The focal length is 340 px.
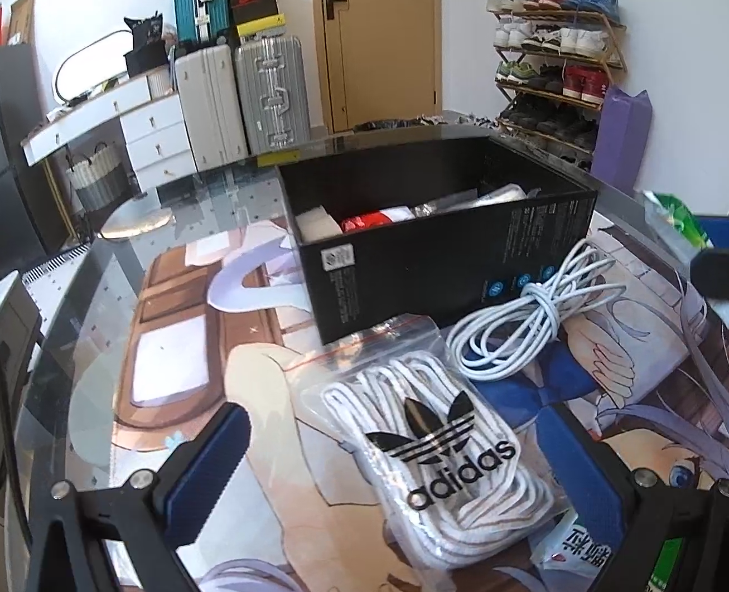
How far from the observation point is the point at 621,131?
948 millimetres

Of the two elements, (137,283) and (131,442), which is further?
(137,283)

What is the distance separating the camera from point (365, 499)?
0.124 m

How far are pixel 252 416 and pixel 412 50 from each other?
8.687ft

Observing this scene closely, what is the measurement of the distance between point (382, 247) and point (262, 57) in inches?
69.53

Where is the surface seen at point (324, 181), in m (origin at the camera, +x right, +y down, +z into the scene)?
(-0.029, -0.081, 0.232)

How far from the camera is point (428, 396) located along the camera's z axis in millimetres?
135

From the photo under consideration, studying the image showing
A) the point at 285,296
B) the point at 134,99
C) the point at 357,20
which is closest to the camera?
the point at 285,296

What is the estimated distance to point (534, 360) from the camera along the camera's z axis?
16.8 centimetres

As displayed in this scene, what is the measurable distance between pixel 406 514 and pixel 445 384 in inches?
2.32

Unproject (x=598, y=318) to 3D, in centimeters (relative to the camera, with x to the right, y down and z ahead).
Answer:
(15.2, 1.4, 18.6)

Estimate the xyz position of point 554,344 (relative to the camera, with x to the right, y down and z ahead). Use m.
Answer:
(0.109, 0.028, 0.174)

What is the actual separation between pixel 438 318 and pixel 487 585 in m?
0.137

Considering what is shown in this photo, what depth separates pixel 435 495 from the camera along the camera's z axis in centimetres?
9.9

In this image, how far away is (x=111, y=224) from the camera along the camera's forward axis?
405 mm

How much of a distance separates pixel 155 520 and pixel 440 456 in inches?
3.75

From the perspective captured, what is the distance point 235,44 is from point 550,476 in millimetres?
2008

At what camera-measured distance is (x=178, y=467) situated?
6.9 cm

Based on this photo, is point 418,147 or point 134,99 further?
point 134,99

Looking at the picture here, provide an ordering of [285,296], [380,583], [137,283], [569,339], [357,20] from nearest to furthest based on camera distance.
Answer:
[380,583] → [569,339] → [285,296] → [137,283] → [357,20]

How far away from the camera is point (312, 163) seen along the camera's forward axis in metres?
0.222

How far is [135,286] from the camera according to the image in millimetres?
262

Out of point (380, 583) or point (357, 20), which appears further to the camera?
point (357, 20)
